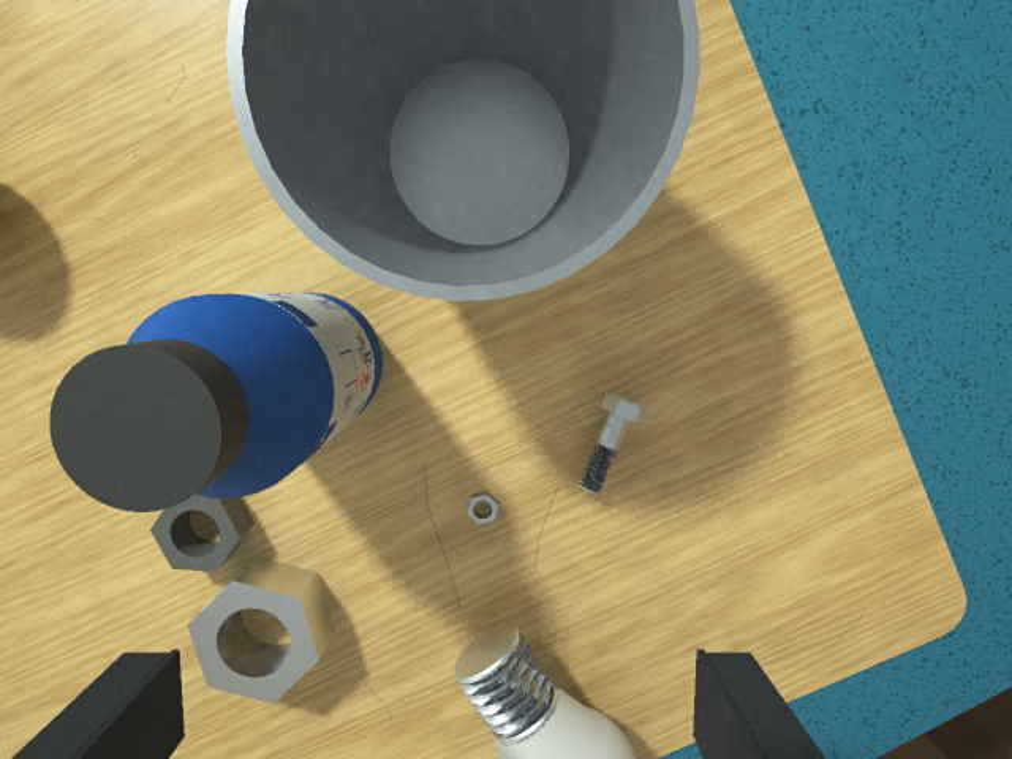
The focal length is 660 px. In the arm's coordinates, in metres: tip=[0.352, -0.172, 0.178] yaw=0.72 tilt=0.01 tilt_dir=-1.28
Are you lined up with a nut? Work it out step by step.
Nut: at (478, 516)
Going straight down, the gripper lands at: (472, 487)
Gap right in the picture ~ 0.002 m
Gap up in the picture ~ -0.010 m
Picture right, in the arm's axes = (cos(yaw), sin(yaw)) = (cos(0.72), sin(0.72)) = (0.752, 0.659)
Picture up, in the arm's axes = (-sin(yaw), cos(yaw)) = (-0.659, 0.752)
Move = gap right * picture right + gap up * picture up = 0.002 * (0.752, 0.659) + (-0.010) * (-0.659, 0.752) = (0.008, -0.006) m
Target = tip + move = (0.352, -0.172) + (0.008, -0.006) = (0.360, -0.178) m
Distance to move = sqrt(0.008**2 + (-0.006)**2) = 0.010 m
Lined up (within 0.02 m)? 0.010 < 0.02, so yes
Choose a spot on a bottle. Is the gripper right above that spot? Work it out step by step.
Bottle: at (214, 397)
Going straight down, the gripper lands at: (472, 487)
Gap right in the picture ~ -0.040 m
Gap up in the picture ~ 0.050 m
Picture right, in the arm's axes = (cos(yaw), sin(yaw)) = (cos(0.72), sin(0.72)) = (0.752, 0.659)
Picture up, in the arm's axes = (-sin(yaw), cos(yaw)) = (-0.659, 0.752)
Move = gap right * picture right + gap up * picture up = -0.040 * (0.752, 0.659) + 0.050 * (-0.659, 0.752) = (-0.063, 0.011) m
Target = tip + move = (0.352, -0.172) + (-0.063, 0.011) = (0.289, -0.161) m
Distance to move = sqrt((-0.063)**2 + 0.011**2) = 0.064 m
Lined up (within 0.02 m)? 0.064 >= 0.02, so no
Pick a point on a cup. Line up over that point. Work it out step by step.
Cup: at (464, 130)
Going straight down, the gripper lands at: (472, 487)
Gap right in the picture ~ -0.002 m
Gap up in the picture ~ 0.119 m
Picture right, in the arm's axes = (cos(yaw), sin(yaw)) = (cos(0.72), sin(0.72)) = (0.752, 0.659)
Picture up, in the arm's axes = (-sin(yaw), cos(yaw)) = (-0.659, 0.752)
Move = gap right * picture right + gap up * picture up = -0.002 * (0.752, 0.659) + 0.119 * (-0.659, 0.752) = (-0.080, 0.088) m
Target = tip + move = (0.352, -0.172) + (-0.080, 0.088) = (0.272, -0.084) m
Distance to move = sqrt((-0.080)**2 + 0.088**2) = 0.119 m
Lined up before moving (within 0.02 m)? 0.119 >= 0.02, so no
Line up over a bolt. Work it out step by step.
Bolt: at (611, 438)
Going straight down, the gripper lands at: (472, 487)
Gap right in the picture ~ 0.046 m
Gap up in the picture ~ 0.019 m
Picture right, in the arm's axes = (cos(yaw), sin(yaw)) = (cos(0.72), sin(0.72)) = (0.752, 0.659)
Picture up, in the arm's axes = (-sin(yaw), cos(yaw)) = (-0.659, 0.752)
Move = gap right * picture right + gap up * picture up = 0.046 * (0.752, 0.659) + 0.019 * (-0.659, 0.752) = (0.022, 0.045) m
Target = tip + move = (0.352, -0.172) + (0.022, 0.045) = (0.374, -0.127) m
Distance to move = sqrt(0.022**2 + 0.045**2) = 0.050 m
Lined up before moving (within 0.02 m)? 0.050 >= 0.02, so no
